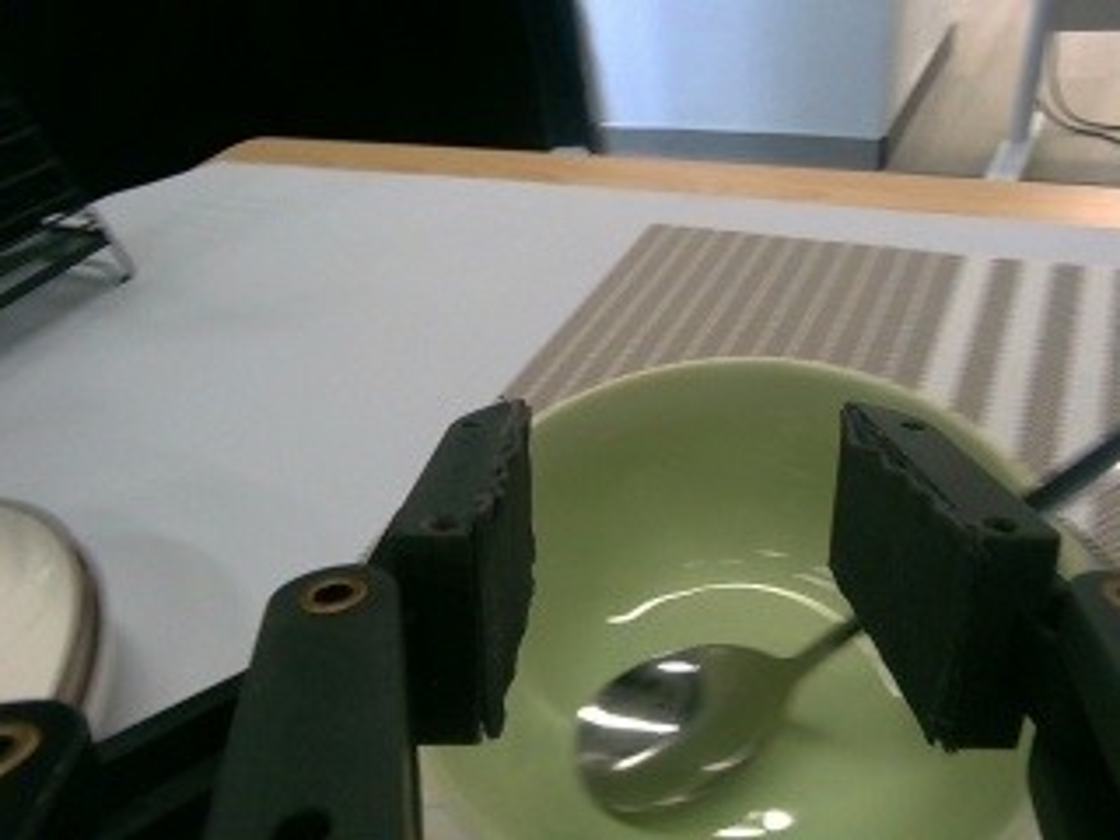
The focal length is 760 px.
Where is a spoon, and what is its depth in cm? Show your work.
Location: (666, 729)
Opposite edges: (686, 652), (754, 754)
Span in the image = sqrt((754 - 686)**2 + (754 - 652)**2) = 123 px
Physical span ~ 2.5 cm
Distance = focal length * physical span / span in the image = 760 * 2.5 / 123 = 15.4 cm
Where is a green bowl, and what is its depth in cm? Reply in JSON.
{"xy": [684, 460], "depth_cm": 19.1}
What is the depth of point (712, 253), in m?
0.362
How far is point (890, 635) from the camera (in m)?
0.085
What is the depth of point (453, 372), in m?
0.326
